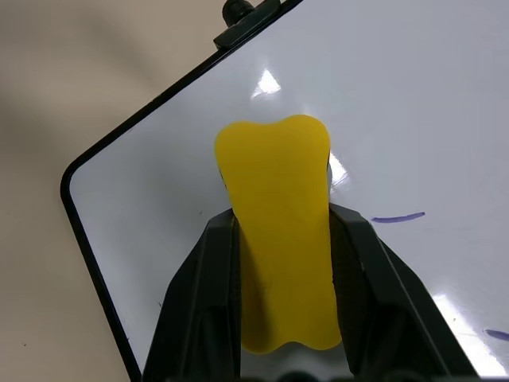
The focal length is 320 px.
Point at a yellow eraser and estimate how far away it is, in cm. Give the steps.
Position in the image: (274, 159)
Edges: (271, 122), (284, 344)
Size in pixels = √((284 − 271)² + (344 − 122)²) = 222 px
True size ≈ 6.4 cm
Distance = focal length × true size / size in pixels = 320 × 6.4 / 222 = 9.2 cm
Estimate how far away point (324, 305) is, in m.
0.09
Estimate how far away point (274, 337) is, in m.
0.09
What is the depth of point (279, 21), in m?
0.12
